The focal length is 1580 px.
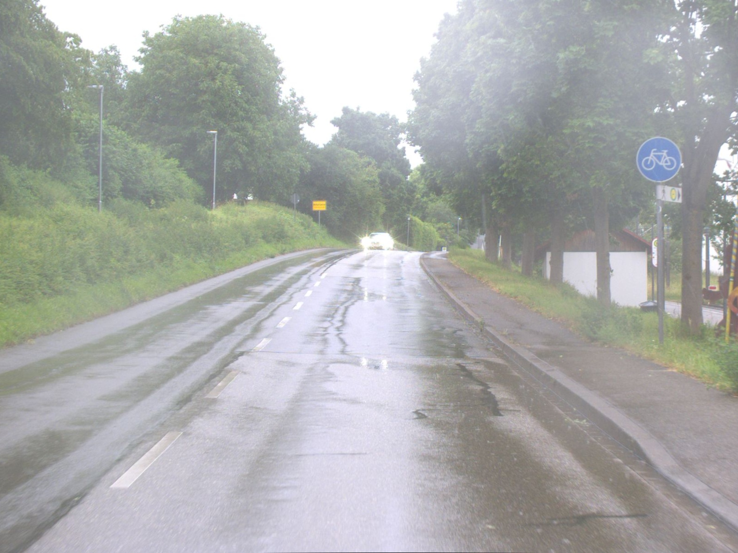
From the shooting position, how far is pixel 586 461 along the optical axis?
11522mm

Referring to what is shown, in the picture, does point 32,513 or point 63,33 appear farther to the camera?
point 63,33

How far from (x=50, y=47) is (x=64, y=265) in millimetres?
21910

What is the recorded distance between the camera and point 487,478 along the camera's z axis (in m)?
10.6

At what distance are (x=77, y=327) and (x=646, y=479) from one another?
55.3 ft

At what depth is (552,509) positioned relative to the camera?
9.41 meters

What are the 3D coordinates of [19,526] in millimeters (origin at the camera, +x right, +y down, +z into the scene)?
(-1917, 1365, 8693)

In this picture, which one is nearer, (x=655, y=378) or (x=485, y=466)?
(x=485, y=466)

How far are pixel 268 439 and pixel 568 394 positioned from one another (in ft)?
15.8

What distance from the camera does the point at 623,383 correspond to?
651 inches

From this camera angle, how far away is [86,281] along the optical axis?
3164 cm

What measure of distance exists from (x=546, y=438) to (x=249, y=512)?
4280mm

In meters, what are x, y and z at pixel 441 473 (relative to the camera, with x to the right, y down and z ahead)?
(0.51, 1.37, 11.05)

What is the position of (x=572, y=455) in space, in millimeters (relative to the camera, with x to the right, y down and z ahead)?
(1525, 1334, 11834)

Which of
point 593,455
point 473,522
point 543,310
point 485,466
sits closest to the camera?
point 473,522

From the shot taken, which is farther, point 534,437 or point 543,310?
point 543,310

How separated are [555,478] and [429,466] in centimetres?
93

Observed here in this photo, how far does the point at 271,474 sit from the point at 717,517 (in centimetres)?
304

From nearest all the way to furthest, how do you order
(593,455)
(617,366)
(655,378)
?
(593,455)
(655,378)
(617,366)

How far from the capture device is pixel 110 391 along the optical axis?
53.1 ft

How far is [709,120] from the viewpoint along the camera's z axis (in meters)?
24.7

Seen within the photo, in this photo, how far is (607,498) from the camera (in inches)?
396

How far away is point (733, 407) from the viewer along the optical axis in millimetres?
14493
